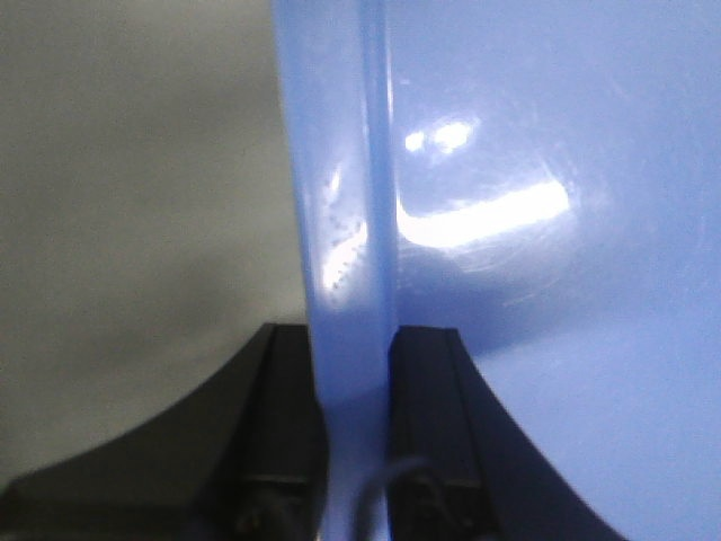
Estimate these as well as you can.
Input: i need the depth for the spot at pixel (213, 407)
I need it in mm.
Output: ~80 mm
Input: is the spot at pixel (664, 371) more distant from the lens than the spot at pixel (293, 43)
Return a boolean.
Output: True
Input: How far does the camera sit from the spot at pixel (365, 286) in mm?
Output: ~88 mm
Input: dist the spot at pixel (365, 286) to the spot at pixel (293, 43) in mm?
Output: ~37 mm
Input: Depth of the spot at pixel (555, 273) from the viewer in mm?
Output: ~136 mm
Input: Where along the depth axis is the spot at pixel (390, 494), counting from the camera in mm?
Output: ~75 mm
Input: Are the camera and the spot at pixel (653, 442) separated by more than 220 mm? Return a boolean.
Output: False
